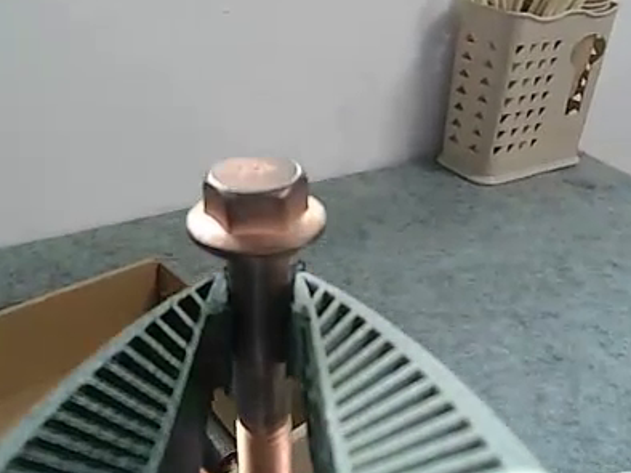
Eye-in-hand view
Operator: Checking: how far is point <108, 97> from my camera right now? In centimeters, please.
Robot: 49.7 cm
Operator: Point <430, 100> or the copper bolt at <260, 327>: which one is farther away from the camera?
Robot: point <430, 100>
Operator: Looking at this photo, what's the depth of point <42, 5>? In centimeters, please.
Robot: 44.3 cm
Operator: quick q: point <380, 169> under 100 cm from the cam?
Robot: yes
Operator: Camera-to-point <120, 294> range? In centimeters, please.
Robot: 40.1 cm
Operator: What is the depth value of point <438, 194>? In centimeters, please.
Robot: 65.0 cm
Operator: Report the depth value at point <380, 190>. In centimeters, please.
Robot: 64.7 cm
